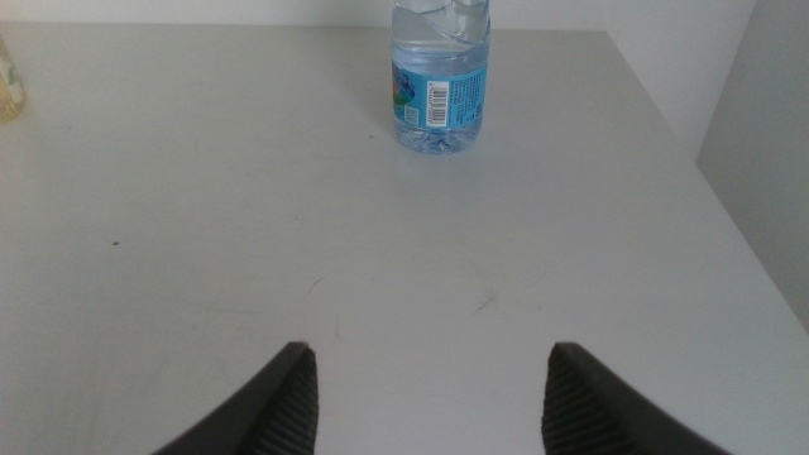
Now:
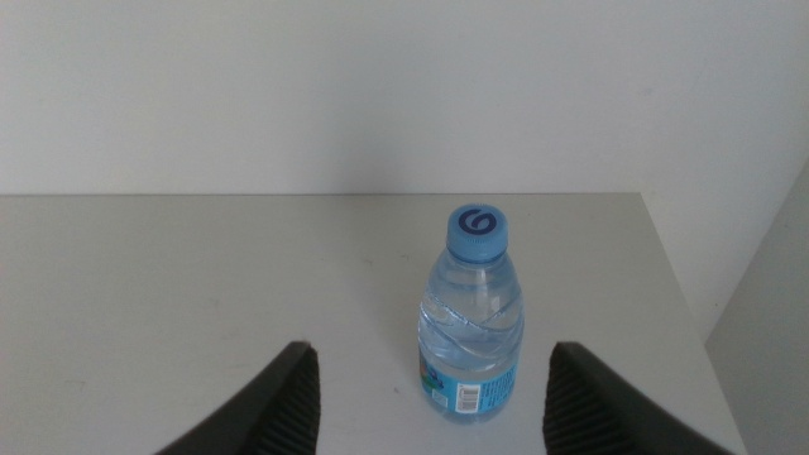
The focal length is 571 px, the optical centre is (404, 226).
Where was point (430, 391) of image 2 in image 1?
[402, 111]
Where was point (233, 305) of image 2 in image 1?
[215, 88]
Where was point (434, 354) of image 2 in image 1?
[404, 50]
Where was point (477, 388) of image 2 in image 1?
[445, 87]
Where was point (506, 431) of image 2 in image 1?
[474, 159]
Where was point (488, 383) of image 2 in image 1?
[456, 82]
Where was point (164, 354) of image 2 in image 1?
[147, 114]
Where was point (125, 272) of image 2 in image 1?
[111, 68]
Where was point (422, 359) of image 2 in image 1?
[395, 71]
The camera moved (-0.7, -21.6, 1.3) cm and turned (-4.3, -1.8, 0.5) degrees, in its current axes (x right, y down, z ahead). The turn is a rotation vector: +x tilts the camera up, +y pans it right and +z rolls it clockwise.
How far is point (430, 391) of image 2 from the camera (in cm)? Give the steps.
Match in image 1: (402, 111)
Lens distortion: small
Without the rotation = (402, 111) rotated by (4.3, 1.8, -0.5) degrees = (419, 66)
Shift in y = 66 − 391 = -325 px
Pixels from centre = 66 − 226 = -160 px
Depth = (focal length × move down − pixels from centre × move ahead) ÷ shift = (571 × (-21.6) − (-160) × 1.3) ÷ (-325) = (-12333.6 − (-208)) ÷ (-325) = -12125.6 ÷ (-325) = 37.3 cm
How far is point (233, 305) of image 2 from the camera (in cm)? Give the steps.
Match in image 1: (215, 88)
Lens distortion: small
Without the rotation = (215, 88) rotated by (4.3, 1.8, -0.5) degrees = (230, 45)
Shift in y = 45 − 305 = -260 px
Pixels from centre = 45 − 226 = -181 px
Depth = (focal length × move down − pixels from centre × move ahead) ÷ shift = (571 × (-21.6) − (-181) × 1.3) ÷ (-260) = (-12333.6 − (-235.3)) ÷ (-260) = -12098.3 ÷ (-260) = 46.5 cm
